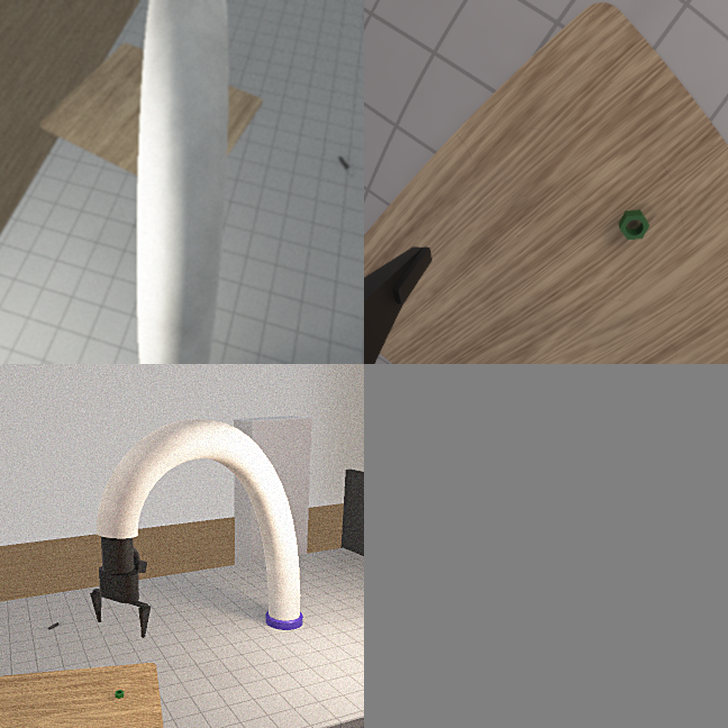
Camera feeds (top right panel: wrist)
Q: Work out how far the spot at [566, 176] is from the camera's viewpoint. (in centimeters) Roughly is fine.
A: 22 cm
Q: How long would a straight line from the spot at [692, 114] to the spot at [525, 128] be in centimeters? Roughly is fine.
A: 10 cm
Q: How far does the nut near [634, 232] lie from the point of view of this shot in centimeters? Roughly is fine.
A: 23 cm
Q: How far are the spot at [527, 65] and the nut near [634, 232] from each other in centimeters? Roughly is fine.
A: 12 cm
